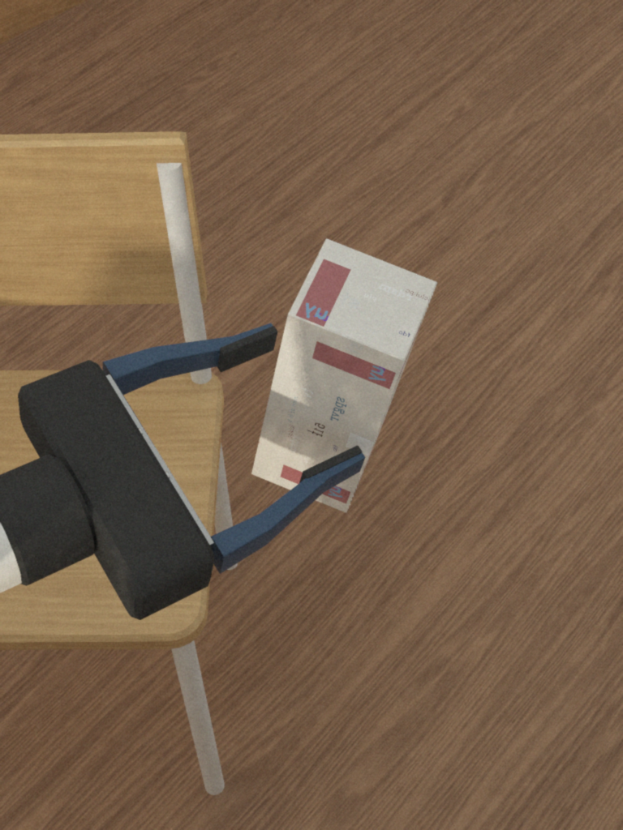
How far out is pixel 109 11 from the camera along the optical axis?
3050 millimetres

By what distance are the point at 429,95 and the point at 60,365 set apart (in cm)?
111.2

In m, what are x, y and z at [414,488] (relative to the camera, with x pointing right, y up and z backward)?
(0.176, -0.126, -2.062)

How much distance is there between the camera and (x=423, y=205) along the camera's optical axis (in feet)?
8.314

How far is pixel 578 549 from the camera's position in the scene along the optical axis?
1971 mm

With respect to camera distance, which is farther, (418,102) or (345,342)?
(418,102)

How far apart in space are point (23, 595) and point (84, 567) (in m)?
0.077

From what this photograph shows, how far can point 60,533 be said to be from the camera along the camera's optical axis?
68.0 centimetres

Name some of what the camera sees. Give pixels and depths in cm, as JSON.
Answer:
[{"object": "box", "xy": [339, 365], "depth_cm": 71.6}]

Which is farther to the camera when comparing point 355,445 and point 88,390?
point 355,445

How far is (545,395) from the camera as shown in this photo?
7.172ft

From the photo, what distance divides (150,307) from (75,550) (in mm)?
1706

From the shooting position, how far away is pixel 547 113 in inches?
107.30

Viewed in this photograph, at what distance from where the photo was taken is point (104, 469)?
703 mm

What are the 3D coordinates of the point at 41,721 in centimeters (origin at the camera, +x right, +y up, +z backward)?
(-40.5, -46.1, -180.5)

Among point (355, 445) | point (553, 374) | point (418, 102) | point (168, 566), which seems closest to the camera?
point (168, 566)

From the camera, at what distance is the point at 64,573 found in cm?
142.8

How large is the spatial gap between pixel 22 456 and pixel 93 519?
890 mm
